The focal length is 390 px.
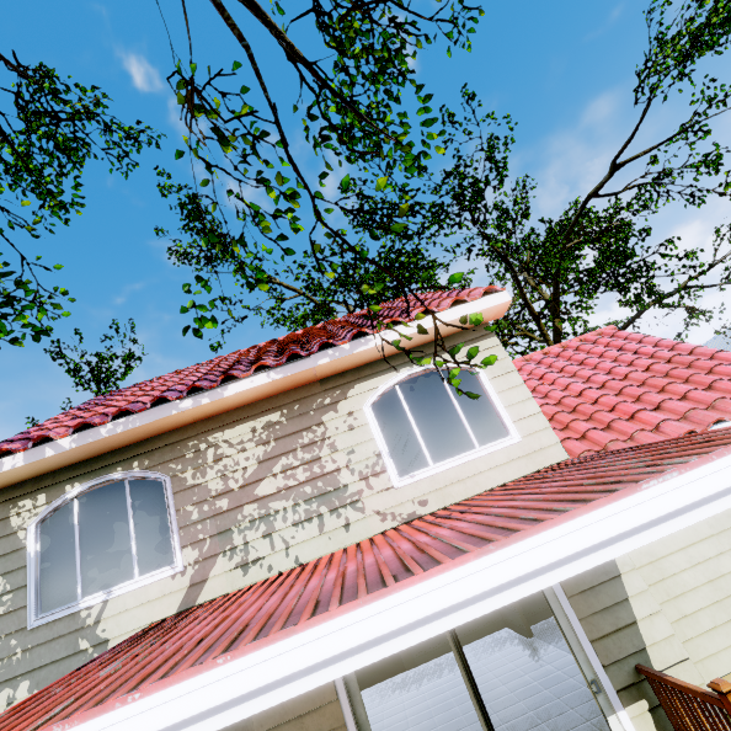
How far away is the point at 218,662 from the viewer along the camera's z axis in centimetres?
205

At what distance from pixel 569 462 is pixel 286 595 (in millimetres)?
3963

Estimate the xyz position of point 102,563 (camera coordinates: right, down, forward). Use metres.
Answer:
(-3.57, 2.68, 5.20)

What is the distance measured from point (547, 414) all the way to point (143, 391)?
26.1ft

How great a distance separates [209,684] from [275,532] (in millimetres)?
3370

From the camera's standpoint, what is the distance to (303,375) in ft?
19.7

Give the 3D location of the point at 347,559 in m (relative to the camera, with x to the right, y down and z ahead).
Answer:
(-0.19, 2.05, 4.10)

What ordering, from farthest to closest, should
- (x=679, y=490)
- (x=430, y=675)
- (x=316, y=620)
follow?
(x=430, y=675), (x=679, y=490), (x=316, y=620)

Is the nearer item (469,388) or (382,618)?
(382,618)

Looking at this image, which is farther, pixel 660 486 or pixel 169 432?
pixel 169 432

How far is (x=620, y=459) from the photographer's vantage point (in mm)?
3767

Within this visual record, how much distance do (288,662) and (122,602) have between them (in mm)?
4242

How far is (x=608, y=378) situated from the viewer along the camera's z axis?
27.9 ft

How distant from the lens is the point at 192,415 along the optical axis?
5805 mm

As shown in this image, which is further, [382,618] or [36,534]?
[36,534]

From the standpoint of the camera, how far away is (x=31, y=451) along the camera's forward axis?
536cm

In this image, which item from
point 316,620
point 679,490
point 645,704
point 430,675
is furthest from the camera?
point 430,675

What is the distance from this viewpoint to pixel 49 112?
25.7 feet

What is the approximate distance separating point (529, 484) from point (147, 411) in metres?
5.20

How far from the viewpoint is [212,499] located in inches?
217

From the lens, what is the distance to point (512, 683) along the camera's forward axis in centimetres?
762

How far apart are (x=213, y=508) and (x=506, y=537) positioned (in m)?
4.42

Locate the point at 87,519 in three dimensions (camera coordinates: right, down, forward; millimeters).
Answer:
(-3943, 2199, 5451)
